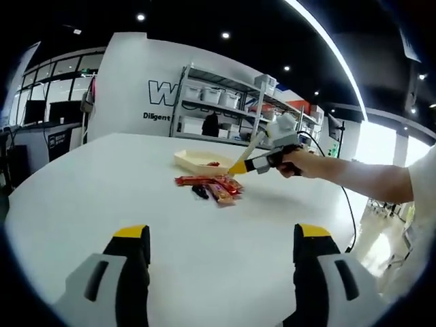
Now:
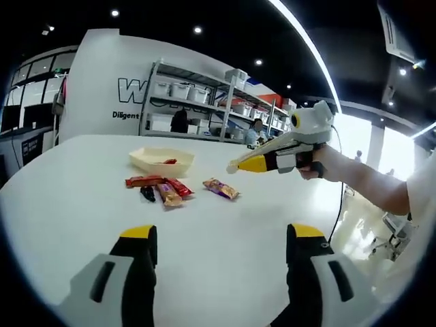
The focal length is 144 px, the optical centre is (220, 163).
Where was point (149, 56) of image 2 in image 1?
[179, 61]
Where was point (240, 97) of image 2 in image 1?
[269, 103]
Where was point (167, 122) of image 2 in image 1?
[199, 126]
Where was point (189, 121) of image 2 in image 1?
[220, 125]
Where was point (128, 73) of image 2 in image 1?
[158, 76]
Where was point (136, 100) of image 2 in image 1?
[167, 102]
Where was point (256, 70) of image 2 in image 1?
[284, 76]
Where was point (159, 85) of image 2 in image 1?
[191, 89]
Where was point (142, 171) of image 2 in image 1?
[187, 171]
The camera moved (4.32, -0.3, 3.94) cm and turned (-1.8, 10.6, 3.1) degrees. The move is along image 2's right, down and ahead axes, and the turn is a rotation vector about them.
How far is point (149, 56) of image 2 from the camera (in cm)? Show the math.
In image 1: (179, 61)
Lens distortion: too large to triangulate
Estimated depth: about 187.3 cm
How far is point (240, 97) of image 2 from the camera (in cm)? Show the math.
In image 1: (269, 103)
Lens distortion: too large to triangulate
Estimated depth: about 317.4 cm
